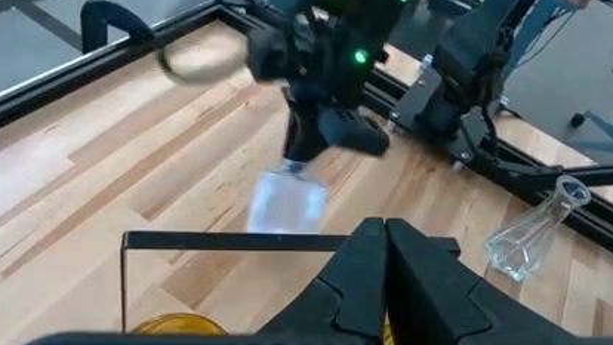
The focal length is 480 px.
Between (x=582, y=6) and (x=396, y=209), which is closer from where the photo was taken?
(x=396, y=209)

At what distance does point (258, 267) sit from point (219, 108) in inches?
8.86

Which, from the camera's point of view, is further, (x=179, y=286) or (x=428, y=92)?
(x=428, y=92)

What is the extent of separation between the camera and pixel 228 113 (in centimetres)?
60.1

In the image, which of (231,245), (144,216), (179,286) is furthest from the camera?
(144,216)

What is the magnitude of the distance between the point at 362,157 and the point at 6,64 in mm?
1680

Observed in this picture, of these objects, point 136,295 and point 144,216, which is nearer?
point 136,295

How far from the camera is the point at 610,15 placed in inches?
140.00

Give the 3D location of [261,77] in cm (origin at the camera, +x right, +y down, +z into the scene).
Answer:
(-3.5, -7.6, 38.7)

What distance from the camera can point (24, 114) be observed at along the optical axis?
0.521 meters

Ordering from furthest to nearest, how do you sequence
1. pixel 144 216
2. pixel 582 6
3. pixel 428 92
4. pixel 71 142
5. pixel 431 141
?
pixel 582 6, pixel 428 92, pixel 431 141, pixel 71 142, pixel 144 216

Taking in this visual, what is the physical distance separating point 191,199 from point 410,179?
0.270 m

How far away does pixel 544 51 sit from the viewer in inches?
112.66

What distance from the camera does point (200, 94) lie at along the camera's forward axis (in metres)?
0.613

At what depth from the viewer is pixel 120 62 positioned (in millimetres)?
607

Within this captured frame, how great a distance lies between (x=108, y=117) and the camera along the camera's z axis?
0.549 metres

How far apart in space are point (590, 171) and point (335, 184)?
1.043 feet

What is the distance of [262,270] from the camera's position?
1.535 feet

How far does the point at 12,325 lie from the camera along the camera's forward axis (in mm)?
385

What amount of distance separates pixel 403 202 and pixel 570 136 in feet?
6.902

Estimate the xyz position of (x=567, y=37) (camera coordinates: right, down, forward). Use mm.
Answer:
(1779, -918, 3091)

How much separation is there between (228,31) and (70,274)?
1.400ft

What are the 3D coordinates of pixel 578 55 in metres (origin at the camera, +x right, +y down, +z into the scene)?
(1.755, -0.756, 2.930)
